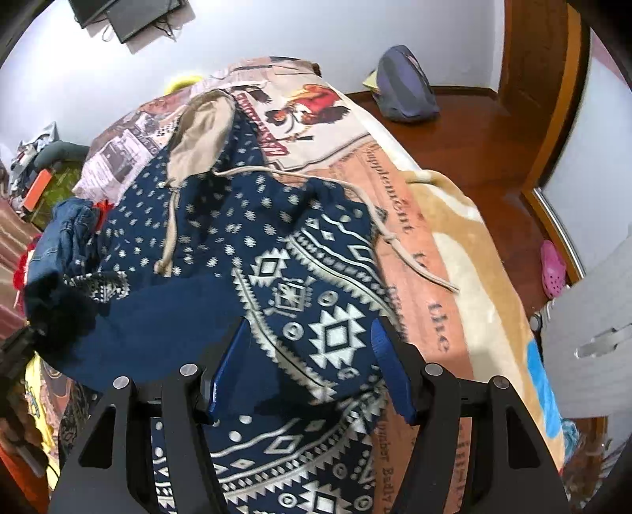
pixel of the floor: (474, 134)
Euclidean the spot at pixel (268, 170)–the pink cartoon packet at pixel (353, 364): Pink cartoon packet not found
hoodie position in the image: (245, 221)
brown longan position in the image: Brown longan not found
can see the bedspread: YES
